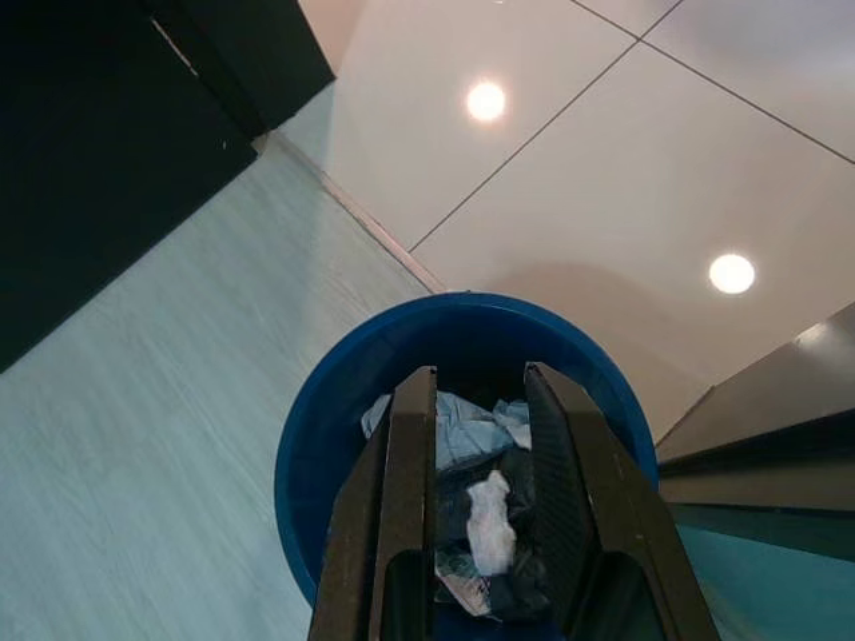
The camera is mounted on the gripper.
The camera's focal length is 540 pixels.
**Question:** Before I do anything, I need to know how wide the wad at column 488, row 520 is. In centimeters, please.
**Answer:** 3.5

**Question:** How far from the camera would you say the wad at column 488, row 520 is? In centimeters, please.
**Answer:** 43.6

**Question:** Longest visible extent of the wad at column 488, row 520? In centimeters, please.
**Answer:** 7.3

